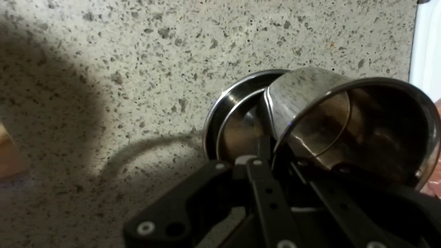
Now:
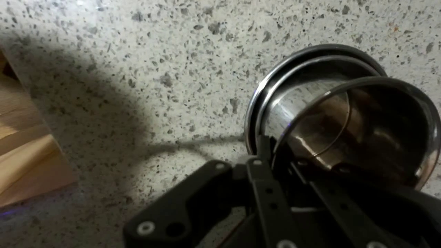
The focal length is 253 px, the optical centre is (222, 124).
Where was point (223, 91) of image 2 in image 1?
[172, 91]
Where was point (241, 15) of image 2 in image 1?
[189, 22]
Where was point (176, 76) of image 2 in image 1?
[126, 75]
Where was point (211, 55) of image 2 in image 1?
[161, 57]
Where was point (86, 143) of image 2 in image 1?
[37, 134]
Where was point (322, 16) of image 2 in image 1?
[265, 28]
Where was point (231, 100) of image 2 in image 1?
[179, 100]
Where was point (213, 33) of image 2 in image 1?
[163, 37]
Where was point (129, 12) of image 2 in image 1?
[80, 11]
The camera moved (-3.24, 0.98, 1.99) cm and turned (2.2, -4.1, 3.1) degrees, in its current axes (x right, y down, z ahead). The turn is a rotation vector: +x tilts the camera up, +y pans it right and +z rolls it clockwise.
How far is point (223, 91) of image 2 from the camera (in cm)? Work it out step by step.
Same point in image 1: (172, 91)
Lens distortion: small
With the camera's turn undone = (172, 91) rotated by (-2.2, 4.1, -3.1) degrees = (189, 103)
Shift in x = 189 - 223 = -34 px
Pixels from centre = 189 - 222 = -33 px
Depth = (focal length * move right - pixels from centre * move ahead) / shift = (253 * (-3.24) - (-33) * 1.99) / (-34) = (-819.72 - (-65.67)) / (-34) = -754.05 / (-34) = 22.2 cm
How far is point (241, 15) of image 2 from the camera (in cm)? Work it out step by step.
Same point in image 1: (189, 22)
Lens distortion: small
With the camera's turn undone = (189, 22) rotated by (-2.2, 4.1, -3.1) degrees = (203, 35)
Shift in x = 203 - 241 = -38 px
Pixels from centre = 203 - 222 = -19 px
Depth = (focal length * move right - pixels from centre * move ahead) / shift = (253 * (-3.24) - (-19) * 1.99) / (-38) = (-819.72 - (-37.81)) / (-38) = -781.91 / (-38) = 20.6 cm
